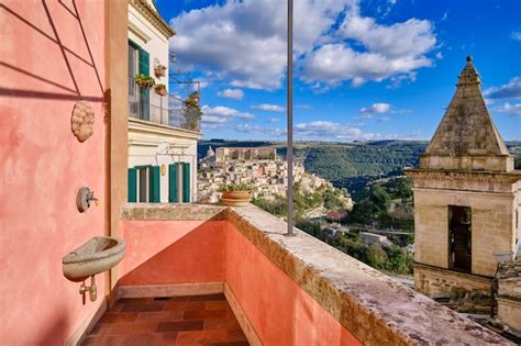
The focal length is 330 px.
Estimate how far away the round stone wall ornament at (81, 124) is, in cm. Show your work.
Edges: (82, 101), (82, 142)
True size: about 34.2 cm
Apparent size = 142 - 101 = 41 px
Depth = focal length * true size / apparent size = 330 * 34.2 / 41 = 275.3 cm
